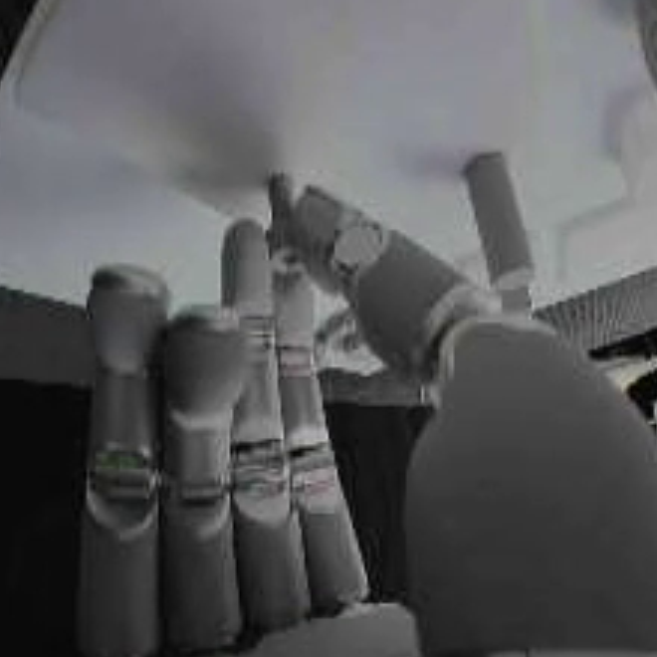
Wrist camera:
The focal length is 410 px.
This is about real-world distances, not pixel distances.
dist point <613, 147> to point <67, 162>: 8.4 inches
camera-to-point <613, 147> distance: 5.8 inches
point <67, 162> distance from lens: 4.3 inches
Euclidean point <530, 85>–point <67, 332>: 10.3 inches
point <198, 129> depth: 4.4 inches
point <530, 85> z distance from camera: 4.6 inches
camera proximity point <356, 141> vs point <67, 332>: point <356, 141>
